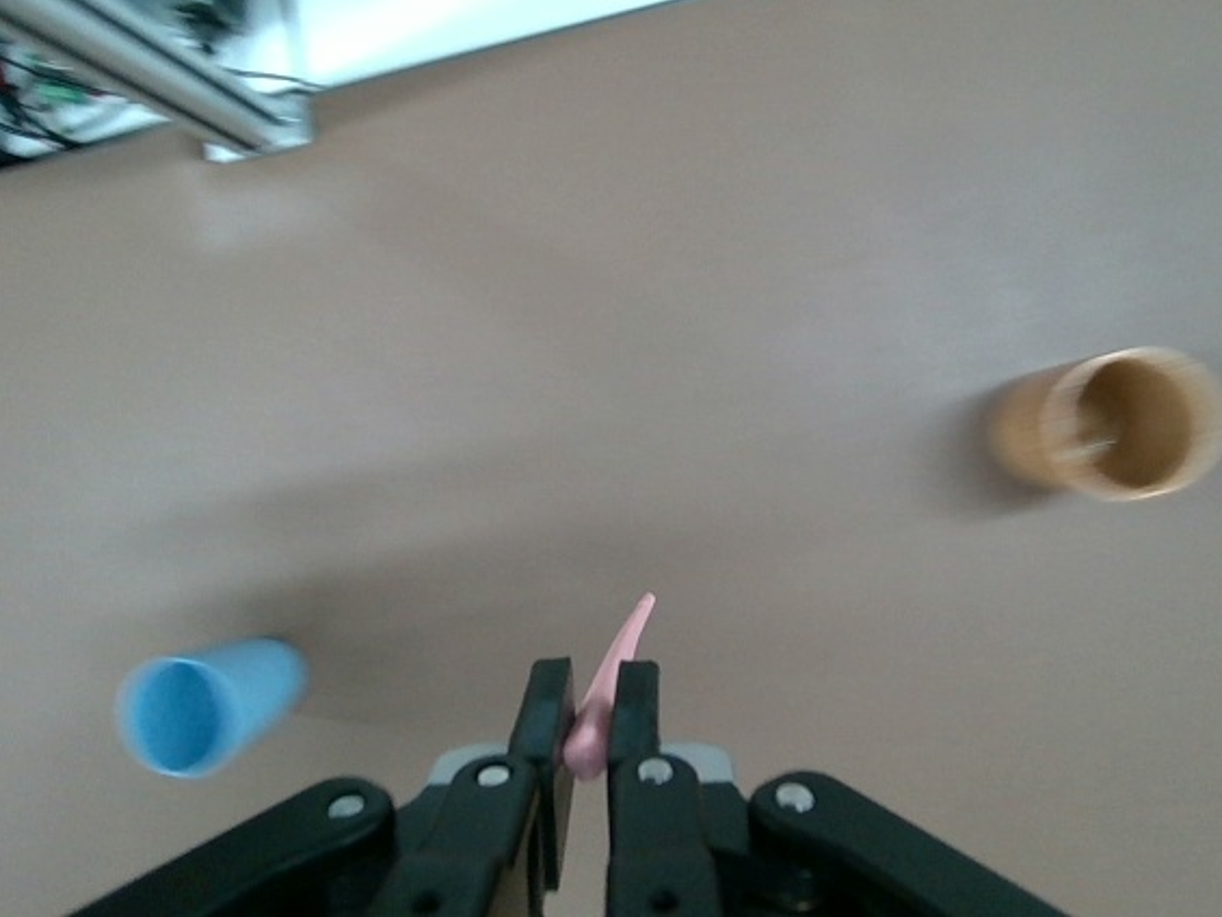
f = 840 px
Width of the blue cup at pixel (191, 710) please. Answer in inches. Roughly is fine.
About 3 in, judging by the image.
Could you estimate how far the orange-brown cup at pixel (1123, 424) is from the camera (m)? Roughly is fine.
Estimated at 0.53 m.
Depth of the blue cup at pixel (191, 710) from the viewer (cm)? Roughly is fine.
The camera is 60 cm from the blue cup at pixel (191, 710).
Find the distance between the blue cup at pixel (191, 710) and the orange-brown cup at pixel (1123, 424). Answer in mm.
668 mm
